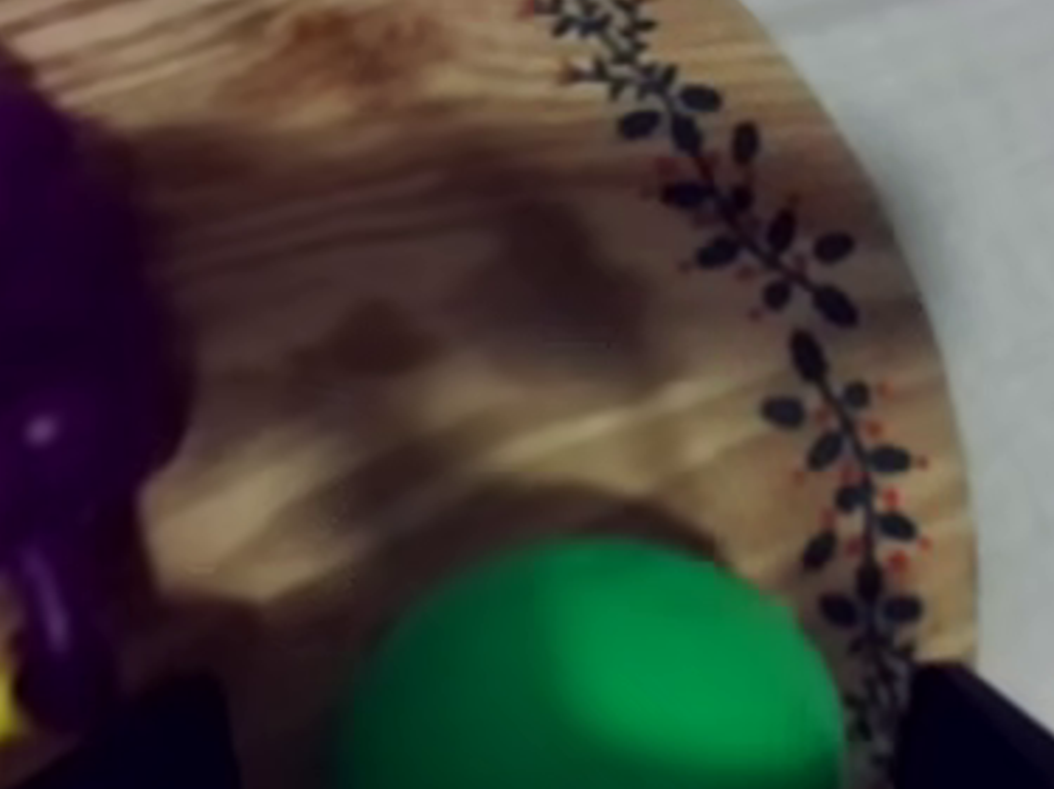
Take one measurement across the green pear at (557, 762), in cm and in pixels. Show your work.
Physical size ≈ 6.1 cm
Edges: (333, 762), (844, 762)
Apparent size = 844 − 333 = 511 px
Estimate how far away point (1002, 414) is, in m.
0.194
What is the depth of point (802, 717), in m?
0.122
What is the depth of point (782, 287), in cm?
17.1
